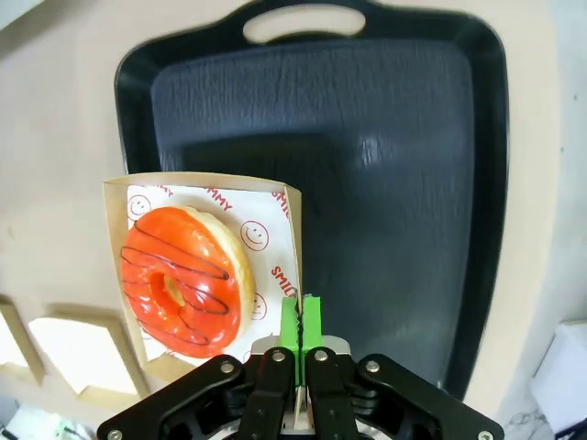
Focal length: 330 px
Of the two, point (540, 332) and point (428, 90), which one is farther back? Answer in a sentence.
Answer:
My answer is point (540, 332).
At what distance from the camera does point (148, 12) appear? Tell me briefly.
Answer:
Maybe 20.8 centimetres.
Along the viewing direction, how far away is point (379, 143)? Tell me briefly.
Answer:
23.3 centimetres, roughly.
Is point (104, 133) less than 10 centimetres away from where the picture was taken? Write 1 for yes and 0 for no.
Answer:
0
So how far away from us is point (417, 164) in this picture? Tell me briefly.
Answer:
Close to 23.6 centimetres.
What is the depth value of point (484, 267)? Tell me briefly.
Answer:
Around 24.4 centimetres.
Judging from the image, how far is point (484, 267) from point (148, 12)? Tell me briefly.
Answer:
Straight line: 34.4 centimetres.
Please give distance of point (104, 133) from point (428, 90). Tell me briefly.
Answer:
About 26.3 centimetres apart.
